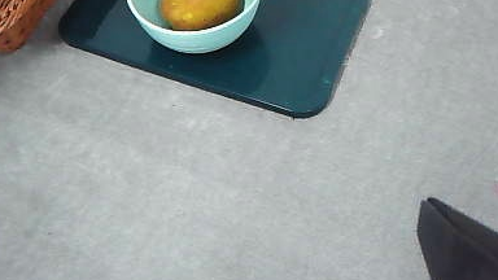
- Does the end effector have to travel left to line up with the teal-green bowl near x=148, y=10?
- yes
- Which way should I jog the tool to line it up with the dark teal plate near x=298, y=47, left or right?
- right
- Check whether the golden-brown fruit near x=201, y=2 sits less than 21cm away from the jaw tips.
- no
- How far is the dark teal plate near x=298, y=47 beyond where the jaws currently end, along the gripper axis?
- about 393mm
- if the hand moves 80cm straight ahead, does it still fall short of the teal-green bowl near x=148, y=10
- no
